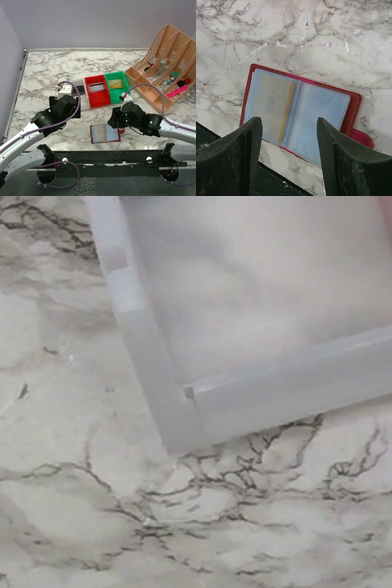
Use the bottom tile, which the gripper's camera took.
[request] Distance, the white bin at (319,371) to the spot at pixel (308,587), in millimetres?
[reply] 89 millimetres
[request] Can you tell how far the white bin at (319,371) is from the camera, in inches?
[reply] 10 inches
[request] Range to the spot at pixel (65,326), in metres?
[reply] 0.30 metres
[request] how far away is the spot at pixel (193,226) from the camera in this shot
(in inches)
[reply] 12 inches
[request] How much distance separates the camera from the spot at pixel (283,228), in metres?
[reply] 0.30 metres
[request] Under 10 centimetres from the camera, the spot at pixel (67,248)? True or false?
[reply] false
